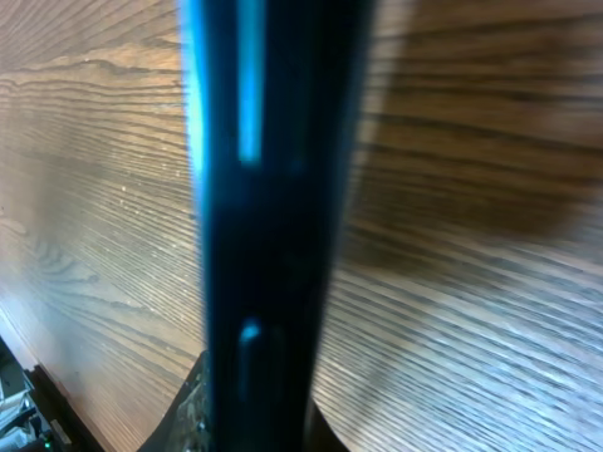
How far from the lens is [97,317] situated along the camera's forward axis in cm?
32.7

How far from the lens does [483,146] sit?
11.5cm

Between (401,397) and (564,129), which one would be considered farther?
(401,397)

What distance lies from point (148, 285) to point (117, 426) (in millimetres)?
181

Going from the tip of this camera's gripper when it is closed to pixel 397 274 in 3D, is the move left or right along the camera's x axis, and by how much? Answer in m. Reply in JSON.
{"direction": "right", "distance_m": 0.042}

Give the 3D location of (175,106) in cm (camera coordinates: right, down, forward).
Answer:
(-6.3, -6.0, 19.8)

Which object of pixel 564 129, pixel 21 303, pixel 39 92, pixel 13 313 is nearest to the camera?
pixel 564 129

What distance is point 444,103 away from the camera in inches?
4.66

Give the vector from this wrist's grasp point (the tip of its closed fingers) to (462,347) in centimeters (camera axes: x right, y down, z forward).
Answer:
(5.9, 0.2, 3.5)

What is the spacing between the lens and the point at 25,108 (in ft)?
1.134

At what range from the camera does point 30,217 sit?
40.2 centimetres

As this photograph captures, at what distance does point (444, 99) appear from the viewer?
118mm

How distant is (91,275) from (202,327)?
6.02 inches

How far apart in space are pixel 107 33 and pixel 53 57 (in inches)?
3.65

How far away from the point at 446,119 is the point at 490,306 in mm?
55

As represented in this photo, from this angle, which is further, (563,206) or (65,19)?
(65,19)

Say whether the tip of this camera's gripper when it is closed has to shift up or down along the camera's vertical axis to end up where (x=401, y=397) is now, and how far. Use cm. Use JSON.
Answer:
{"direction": "down", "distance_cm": 2.6}

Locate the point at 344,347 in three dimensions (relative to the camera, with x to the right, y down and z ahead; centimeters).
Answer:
(1.6, 4.7, 16.0)

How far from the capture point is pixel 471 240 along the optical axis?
0.399 feet

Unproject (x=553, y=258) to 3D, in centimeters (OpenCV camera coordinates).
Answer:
(6.3, 0.8, 11.0)

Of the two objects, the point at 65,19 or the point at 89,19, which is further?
the point at 65,19

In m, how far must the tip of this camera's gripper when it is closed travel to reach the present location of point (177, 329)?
0.163

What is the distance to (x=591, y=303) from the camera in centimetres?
10.7

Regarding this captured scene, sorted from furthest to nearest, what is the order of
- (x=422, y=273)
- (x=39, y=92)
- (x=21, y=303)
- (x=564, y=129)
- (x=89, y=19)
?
(x=21, y=303) > (x=39, y=92) > (x=89, y=19) > (x=422, y=273) > (x=564, y=129)

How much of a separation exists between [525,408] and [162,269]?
18.9 cm

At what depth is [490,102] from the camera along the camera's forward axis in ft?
0.365

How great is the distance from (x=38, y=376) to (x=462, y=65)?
59.0 cm
